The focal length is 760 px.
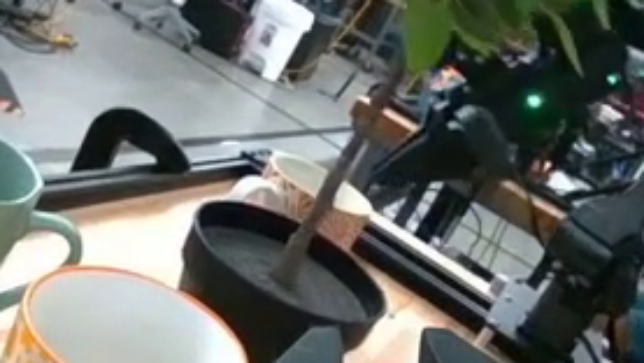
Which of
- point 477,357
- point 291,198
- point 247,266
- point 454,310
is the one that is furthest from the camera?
point 454,310

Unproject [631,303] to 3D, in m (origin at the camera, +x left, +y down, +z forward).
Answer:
(-0.294, 0.116, 0.708)

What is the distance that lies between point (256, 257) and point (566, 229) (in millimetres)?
397

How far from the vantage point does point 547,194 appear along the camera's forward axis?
1616mm

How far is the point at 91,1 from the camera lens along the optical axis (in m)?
5.153

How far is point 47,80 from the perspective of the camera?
11.398 feet

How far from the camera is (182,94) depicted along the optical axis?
4226 millimetres

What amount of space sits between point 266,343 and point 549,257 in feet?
1.491

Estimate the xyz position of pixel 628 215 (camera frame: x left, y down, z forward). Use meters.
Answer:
(-0.288, 0.032, 0.704)

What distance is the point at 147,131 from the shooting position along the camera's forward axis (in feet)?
2.292

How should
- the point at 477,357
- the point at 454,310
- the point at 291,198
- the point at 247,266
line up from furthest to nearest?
1. the point at 454,310
2. the point at 291,198
3. the point at 247,266
4. the point at 477,357

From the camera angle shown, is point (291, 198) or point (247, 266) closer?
point (247, 266)

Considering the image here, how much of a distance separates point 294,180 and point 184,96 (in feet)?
12.504

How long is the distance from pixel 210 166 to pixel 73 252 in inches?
14.78

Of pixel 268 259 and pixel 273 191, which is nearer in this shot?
pixel 268 259

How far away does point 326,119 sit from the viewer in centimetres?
501.0

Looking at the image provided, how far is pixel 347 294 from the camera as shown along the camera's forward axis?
1.453 feet

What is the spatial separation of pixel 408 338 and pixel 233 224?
25.1 centimetres

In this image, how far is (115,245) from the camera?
1.789 feet

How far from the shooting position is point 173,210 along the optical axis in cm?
64.7

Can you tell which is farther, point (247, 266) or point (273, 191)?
point (273, 191)

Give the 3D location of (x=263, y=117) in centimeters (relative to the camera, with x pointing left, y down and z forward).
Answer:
(35.2, -38.1, 460.5)

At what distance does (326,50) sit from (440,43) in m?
5.097
